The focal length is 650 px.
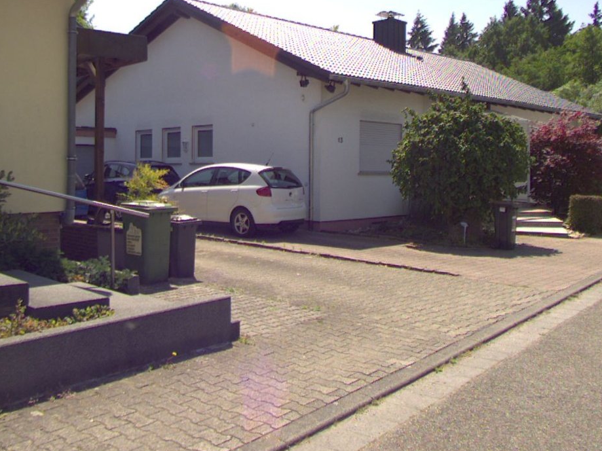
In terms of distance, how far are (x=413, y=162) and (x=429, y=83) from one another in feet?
13.5

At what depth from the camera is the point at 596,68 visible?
80529mm

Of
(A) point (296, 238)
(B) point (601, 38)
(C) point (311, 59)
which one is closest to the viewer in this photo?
(A) point (296, 238)

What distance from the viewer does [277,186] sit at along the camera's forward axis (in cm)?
1406

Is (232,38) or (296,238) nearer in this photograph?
(296,238)

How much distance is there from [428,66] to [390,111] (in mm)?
5427

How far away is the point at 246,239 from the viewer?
44.8 feet

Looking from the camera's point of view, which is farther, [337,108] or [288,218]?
[337,108]

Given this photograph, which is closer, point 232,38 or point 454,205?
point 454,205

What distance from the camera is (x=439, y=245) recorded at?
532 inches

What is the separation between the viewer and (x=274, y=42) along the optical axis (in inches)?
612

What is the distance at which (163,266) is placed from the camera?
8714 mm

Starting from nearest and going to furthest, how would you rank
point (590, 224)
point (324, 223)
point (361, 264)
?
point (361, 264), point (324, 223), point (590, 224)

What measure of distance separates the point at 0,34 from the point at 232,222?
25.5ft

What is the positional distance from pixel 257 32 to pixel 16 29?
9557 mm

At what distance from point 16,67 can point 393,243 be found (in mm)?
8443

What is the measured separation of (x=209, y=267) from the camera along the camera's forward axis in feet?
33.0

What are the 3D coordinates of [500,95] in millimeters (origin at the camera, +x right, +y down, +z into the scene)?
(5929, -3787, 20380)

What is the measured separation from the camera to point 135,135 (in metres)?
20.8

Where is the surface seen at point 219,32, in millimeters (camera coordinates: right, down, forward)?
(-2263, -5213, 17795)

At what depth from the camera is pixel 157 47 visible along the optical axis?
19.8 meters

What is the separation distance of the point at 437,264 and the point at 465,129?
3784 millimetres

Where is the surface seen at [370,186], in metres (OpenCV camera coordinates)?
(1.74, -0.98, 17.15)
